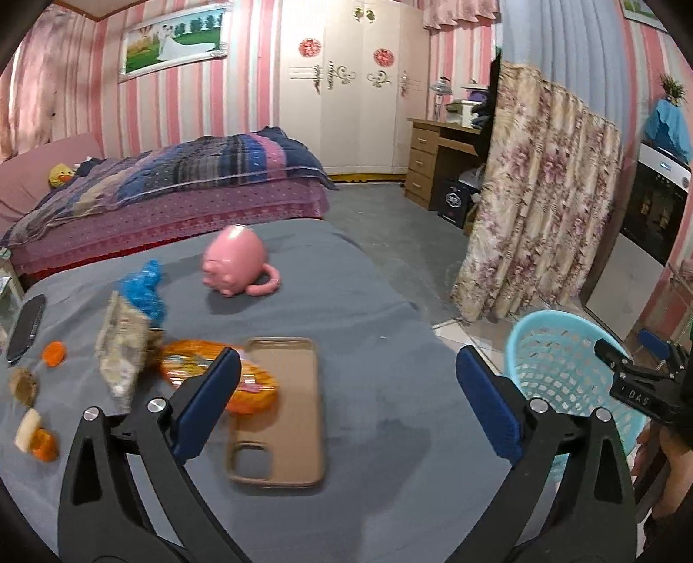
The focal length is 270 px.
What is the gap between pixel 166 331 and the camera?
26.5cm

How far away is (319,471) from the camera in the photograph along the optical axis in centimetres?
16.4

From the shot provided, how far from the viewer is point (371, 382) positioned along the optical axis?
0.777 ft

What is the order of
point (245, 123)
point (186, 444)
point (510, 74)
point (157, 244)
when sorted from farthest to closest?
point (245, 123) > point (157, 244) > point (510, 74) > point (186, 444)

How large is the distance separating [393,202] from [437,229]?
57.1 cm

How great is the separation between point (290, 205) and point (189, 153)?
747mm

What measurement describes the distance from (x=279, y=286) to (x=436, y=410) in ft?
0.805

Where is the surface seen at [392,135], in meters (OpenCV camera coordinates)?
(0.487, -1.524, 2.498)

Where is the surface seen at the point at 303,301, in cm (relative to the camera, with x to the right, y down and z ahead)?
(-5.2, 2.4, 32.6)

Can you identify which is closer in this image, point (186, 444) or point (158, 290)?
point (186, 444)

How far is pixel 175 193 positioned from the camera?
95.9cm

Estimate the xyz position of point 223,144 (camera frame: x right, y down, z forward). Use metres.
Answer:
(-0.789, -0.877, 1.432)

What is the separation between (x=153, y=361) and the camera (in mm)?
211

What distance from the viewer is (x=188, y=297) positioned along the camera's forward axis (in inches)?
12.52

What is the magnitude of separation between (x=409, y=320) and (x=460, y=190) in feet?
5.953

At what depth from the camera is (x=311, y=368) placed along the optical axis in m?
0.246

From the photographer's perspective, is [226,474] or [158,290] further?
[158,290]

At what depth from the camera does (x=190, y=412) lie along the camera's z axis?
6.5 centimetres

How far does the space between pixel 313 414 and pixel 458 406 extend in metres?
0.131

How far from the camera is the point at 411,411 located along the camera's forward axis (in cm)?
21.1

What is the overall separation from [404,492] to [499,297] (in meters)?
0.966

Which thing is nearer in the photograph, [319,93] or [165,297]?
[165,297]

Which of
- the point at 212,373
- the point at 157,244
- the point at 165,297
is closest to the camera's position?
the point at 212,373
